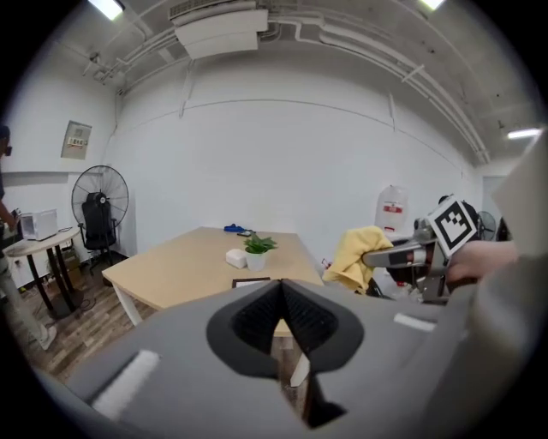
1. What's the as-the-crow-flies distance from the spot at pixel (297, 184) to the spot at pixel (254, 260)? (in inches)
Around 34.5 inches, point to point.
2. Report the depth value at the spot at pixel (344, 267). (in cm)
Estimated at 20.7 centimetres.
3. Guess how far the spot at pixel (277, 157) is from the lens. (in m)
Its depth is about 1.153 metres.
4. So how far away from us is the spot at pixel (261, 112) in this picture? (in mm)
Roughly 1083 millimetres.
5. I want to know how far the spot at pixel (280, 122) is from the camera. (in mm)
1099 millimetres.
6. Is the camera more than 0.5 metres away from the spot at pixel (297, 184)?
yes
